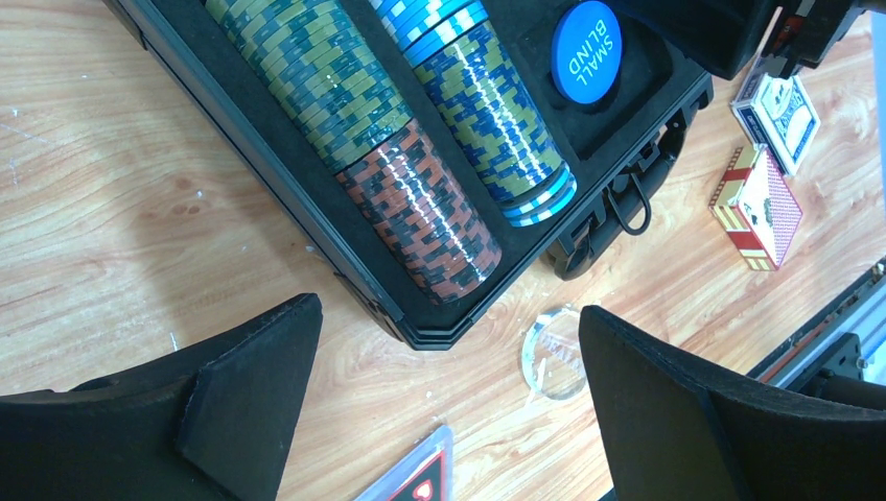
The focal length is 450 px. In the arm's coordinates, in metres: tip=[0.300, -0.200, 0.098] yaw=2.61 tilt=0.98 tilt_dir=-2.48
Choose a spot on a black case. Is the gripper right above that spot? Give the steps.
Black case: pixel (620, 157)
Where the gripper would land: (404, 300)
Gap right in the image: about 0.119 m
Gap up in the image: about 0.074 m
Image right, in the arm's axes = (cos(yaw), sin(yaw)) = (cos(2.61), sin(2.61)) = (-0.862, 0.507)
Image up, in the arm's axes = (-sin(yaw), cos(yaw)) = (-0.507, -0.862)
Move = gap right * image right + gap up * image up = 0.119 * (-0.862, 0.507) + 0.074 * (-0.507, -0.862) = (-0.140, -0.003) m
New position = tip + move = (0.300, -0.200) + (-0.140, -0.003) = (0.160, -0.203) m
Length of the move = sqrt((-0.140)^2 + (-0.003)^2) = 0.140 m
Lined up (within 0.02 m)? 0.140 >= 0.02, so no
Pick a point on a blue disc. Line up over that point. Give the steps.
Blue disc: pixel (585, 47)
Where the gripper would land: (404, 300)
Gap right in the image: about 0.098 m
Gap up in the image: about 0.129 m
Image right, in the arm's axes = (cos(yaw), sin(yaw)) = (cos(2.61), sin(2.61)) = (-0.862, 0.507)
Image up, in the arm's axes = (-sin(yaw), cos(yaw)) = (-0.507, -0.862)
Move = gap right * image right + gap up * image up = 0.098 * (-0.862, 0.507) + 0.129 * (-0.507, -0.862) = (-0.150, -0.062) m
New position = tip + move = (0.300, -0.200) + (-0.150, -0.062) = (0.150, -0.262) m
Length of the move = sqrt((-0.150)^2 + (-0.062)^2) = 0.162 m
Lined up before moving (within 0.02 m)? 0.162 >= 0.02, so no
